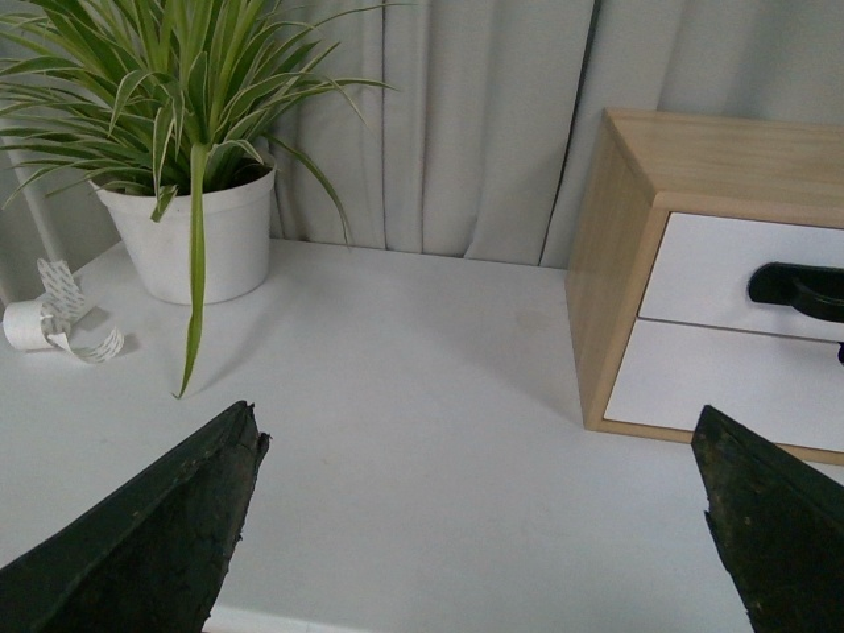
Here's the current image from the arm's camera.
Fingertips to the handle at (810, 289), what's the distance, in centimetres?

31.9

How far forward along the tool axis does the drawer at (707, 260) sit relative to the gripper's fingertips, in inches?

9.3

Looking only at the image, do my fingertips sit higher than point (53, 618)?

yes

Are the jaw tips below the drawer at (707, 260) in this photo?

yes

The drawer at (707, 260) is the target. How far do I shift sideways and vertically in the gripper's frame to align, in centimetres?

right 17.6, then down 6.8

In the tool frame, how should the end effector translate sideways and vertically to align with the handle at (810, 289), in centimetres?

right 22.9, then down 7.5

